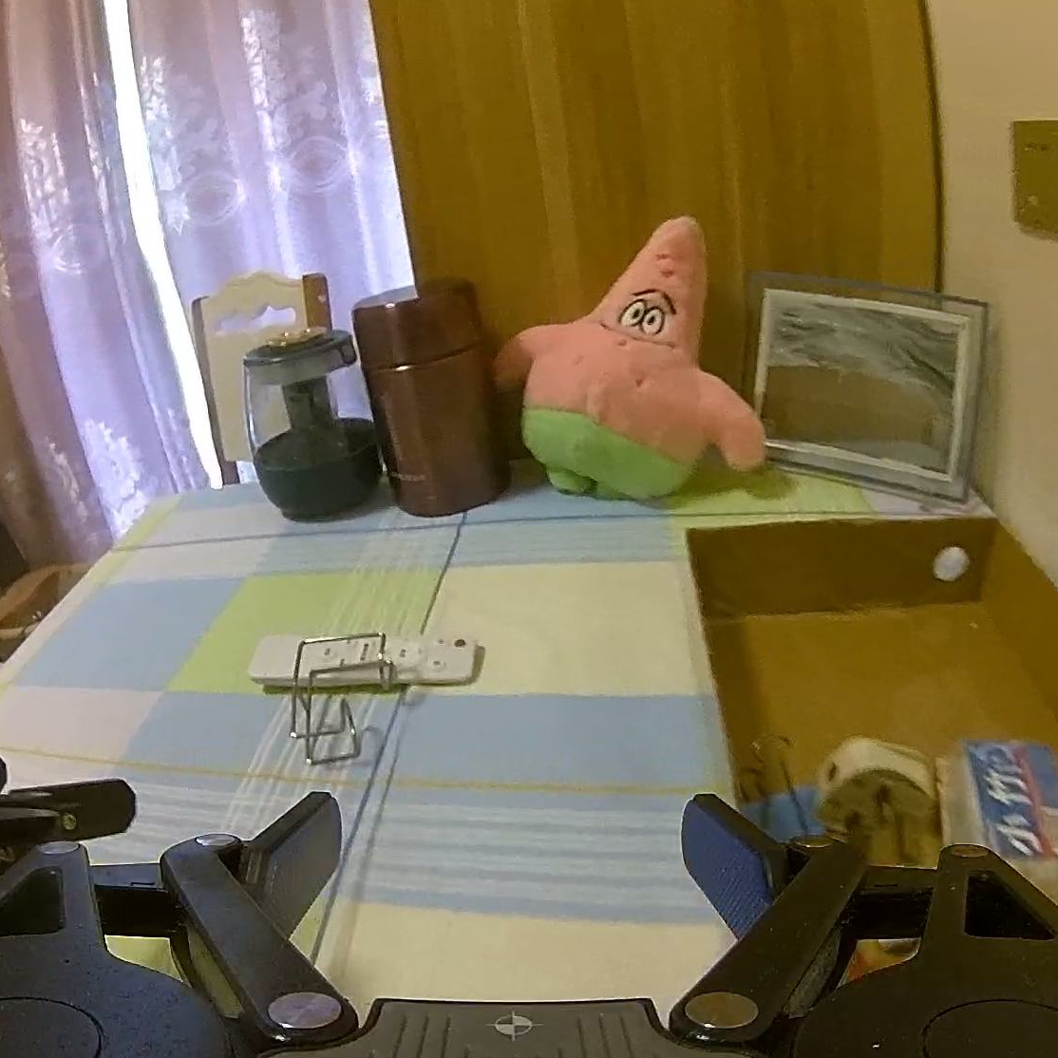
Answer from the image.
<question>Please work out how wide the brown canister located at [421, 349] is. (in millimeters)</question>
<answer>104mm</answer>
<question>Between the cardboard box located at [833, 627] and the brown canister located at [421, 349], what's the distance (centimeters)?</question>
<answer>37.8cm</answer>
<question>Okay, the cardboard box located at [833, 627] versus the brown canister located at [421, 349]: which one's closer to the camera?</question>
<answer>the cardboard box</answer>
